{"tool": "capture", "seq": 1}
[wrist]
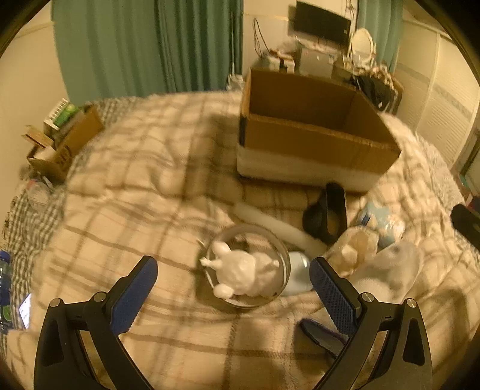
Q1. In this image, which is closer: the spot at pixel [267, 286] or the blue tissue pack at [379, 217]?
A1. spot at pixel [267, 286]

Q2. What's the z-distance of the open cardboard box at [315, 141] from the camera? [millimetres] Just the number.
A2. 174

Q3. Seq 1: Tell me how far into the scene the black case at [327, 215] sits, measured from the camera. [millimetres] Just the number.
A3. 185

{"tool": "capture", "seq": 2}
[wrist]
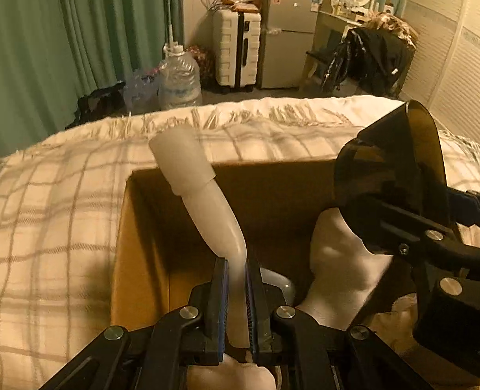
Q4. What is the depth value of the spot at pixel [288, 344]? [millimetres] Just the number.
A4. 65

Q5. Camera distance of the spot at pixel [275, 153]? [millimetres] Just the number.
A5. 291

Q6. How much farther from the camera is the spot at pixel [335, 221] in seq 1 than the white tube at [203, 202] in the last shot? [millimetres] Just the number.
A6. 75

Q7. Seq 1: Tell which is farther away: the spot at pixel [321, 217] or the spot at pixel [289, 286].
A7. spot at pixel [321, 217]

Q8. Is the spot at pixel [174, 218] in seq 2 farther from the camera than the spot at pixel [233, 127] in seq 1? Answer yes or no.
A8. no

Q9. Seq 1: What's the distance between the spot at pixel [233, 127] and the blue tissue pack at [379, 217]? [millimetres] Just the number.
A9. 284

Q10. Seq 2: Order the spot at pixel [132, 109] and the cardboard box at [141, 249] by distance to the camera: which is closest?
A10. cardboard box at [141, 249]

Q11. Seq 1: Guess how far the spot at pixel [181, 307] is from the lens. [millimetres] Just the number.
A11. 151

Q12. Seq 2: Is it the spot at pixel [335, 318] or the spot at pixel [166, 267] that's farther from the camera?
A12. spot at pixel [166, 267]

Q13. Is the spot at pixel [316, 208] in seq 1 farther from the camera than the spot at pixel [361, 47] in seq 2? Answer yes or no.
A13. no

